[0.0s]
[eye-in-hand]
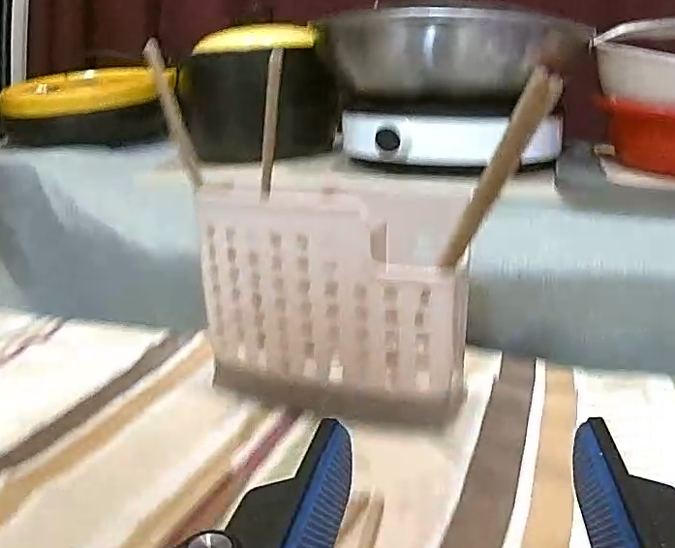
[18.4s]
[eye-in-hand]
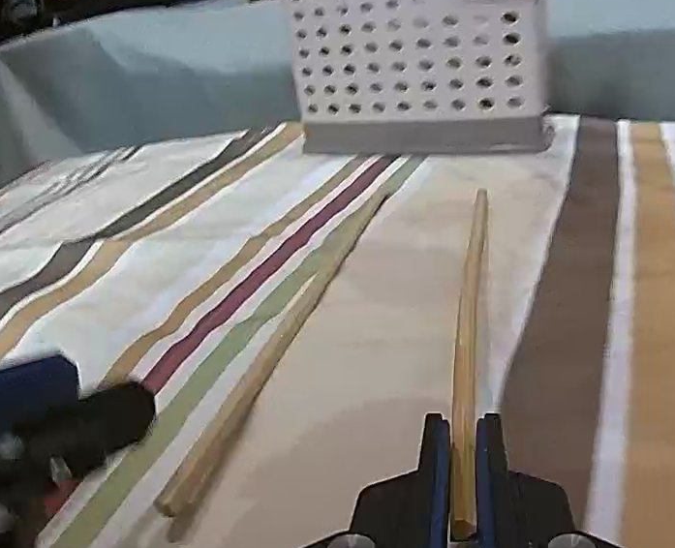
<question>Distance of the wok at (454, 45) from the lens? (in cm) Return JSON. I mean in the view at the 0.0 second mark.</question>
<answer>{"result_cm": 51.3}</answer>
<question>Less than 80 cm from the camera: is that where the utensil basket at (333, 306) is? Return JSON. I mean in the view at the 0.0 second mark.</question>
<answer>{"result": true}</answer>
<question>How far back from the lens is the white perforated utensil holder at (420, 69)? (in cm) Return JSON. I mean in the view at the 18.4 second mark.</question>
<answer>{"result_cm": 37.3}</answer>
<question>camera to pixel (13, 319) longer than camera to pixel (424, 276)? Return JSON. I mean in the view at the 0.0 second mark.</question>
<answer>{"result": true}</answer>
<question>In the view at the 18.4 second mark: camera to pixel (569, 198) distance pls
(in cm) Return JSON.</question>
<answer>{"result_cm": 29.4}</answer>
